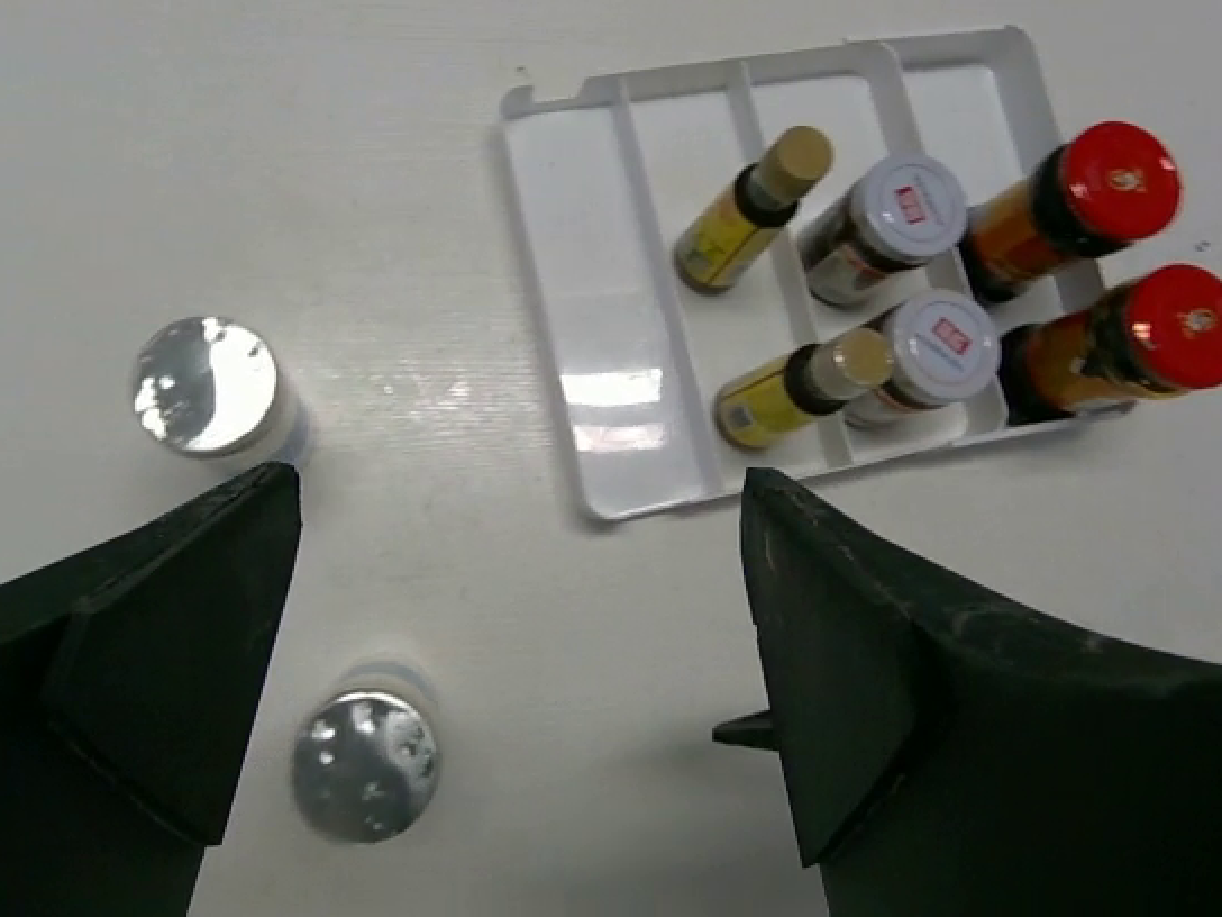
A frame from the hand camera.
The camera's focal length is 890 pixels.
Check whether the width of the jar at x=1106, y=192 is under 0.1 meters.
Yep.
Which of the white ribbed plastic tray at x=621, y=162 or the jar at x=1106, y=192 is the shorter distance from the camera?
jar
How far is the white ribbed plastic tray at x=621, y=162 located from the jar at x=1106, y=192? I need it in m. Number only.
0.270
